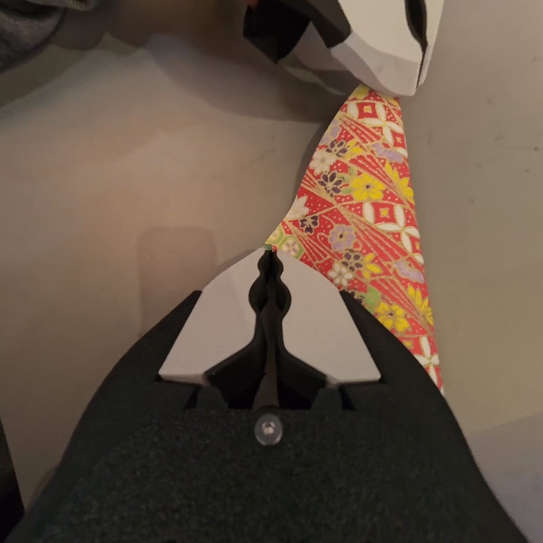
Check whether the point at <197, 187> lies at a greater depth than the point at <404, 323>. Yes
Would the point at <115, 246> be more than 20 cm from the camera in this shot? No
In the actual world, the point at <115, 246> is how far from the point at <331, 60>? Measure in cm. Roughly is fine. 17 cm
